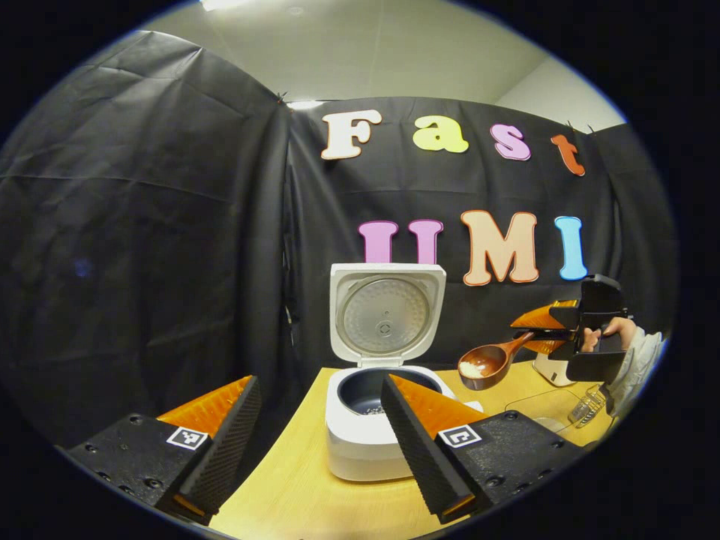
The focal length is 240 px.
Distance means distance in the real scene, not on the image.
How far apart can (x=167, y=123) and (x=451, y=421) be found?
0.671m

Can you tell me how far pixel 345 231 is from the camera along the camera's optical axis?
0.899 m

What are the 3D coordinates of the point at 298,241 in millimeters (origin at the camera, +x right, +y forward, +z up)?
(-224, 849, 118)

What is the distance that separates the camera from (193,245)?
1.480ft

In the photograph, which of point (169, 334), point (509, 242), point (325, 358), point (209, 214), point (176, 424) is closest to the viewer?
point (176, 424)

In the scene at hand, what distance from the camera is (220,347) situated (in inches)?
21.04

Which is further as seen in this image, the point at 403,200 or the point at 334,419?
the point at 403,200

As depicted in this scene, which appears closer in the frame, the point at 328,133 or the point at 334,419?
the point at 334,419

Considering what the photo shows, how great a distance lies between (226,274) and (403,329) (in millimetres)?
476

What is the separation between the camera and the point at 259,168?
72.5cm

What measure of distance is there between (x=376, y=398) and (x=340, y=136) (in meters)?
1.079

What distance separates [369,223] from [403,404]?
824 millimetres

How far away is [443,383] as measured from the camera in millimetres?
409

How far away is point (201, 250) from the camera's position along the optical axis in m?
0.477

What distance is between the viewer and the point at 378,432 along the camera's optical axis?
0.793ft

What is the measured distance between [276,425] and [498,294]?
3.393 feet

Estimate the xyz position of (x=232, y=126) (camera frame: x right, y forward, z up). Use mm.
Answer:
(-363, 531, 506)

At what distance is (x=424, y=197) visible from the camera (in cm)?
82.5

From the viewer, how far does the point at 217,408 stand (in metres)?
0.084

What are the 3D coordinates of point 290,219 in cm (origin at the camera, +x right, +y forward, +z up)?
(-25.3, 84.7, 21.6)

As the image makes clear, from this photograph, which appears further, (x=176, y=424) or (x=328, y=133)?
(x=328, y=133)

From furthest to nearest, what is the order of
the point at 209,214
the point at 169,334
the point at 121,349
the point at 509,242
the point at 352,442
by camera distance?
the point at 509,242 > the point at 209,214 > the point at 169,334 > the point at 121,349 > the point at 352,442

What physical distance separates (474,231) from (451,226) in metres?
0.085
